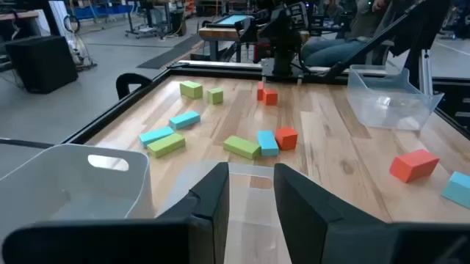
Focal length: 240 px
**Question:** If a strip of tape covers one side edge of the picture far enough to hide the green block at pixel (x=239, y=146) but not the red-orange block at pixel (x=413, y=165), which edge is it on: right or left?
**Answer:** left

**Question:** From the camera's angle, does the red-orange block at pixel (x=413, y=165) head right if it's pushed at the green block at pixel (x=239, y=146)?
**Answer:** no

